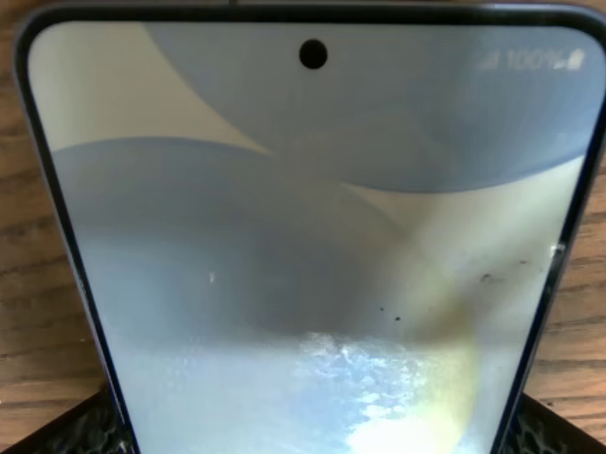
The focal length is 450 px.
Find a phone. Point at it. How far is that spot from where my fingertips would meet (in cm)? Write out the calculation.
Where the fingertips would meet: at (314, 410), depth ≈ 9.5 cm
Phone: at (319, 161), depth ≈ 6.0 cm
Forward = object depth - fingertip depth = 6.0 - 9.5 = -3.5 cm
Right of the fingertips ≈ 0.1 cm
Down from the fingertips ≈ -4.6 cm
Distance = √(forward² + right² + down²) = √((-3.5)² + 0.1² + (-4.6)²) = 5.8 cm
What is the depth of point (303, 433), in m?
0.086
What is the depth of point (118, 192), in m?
0.063
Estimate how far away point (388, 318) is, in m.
0.072
